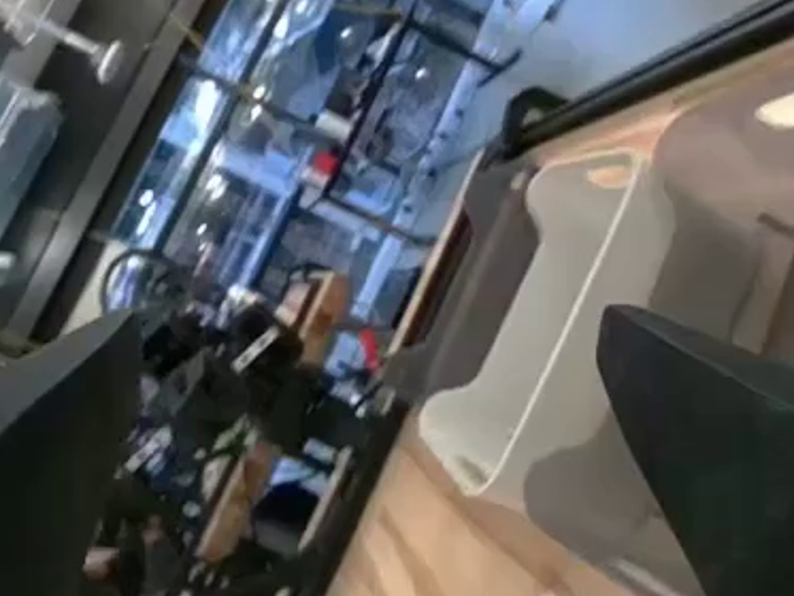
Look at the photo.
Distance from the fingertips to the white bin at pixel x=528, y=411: 9.6in.
